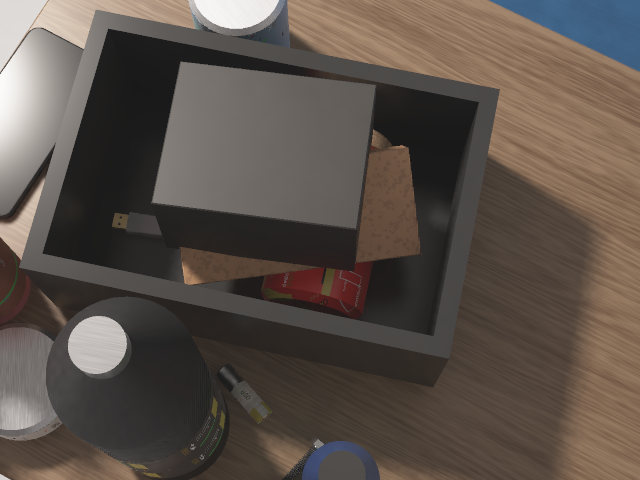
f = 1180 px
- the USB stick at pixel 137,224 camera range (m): 0.933
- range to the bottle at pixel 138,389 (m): 0.635
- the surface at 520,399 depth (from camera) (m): 0.906
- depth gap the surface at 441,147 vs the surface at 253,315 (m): 0.141
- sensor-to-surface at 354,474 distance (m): 0.745
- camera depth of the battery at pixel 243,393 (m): 0.893
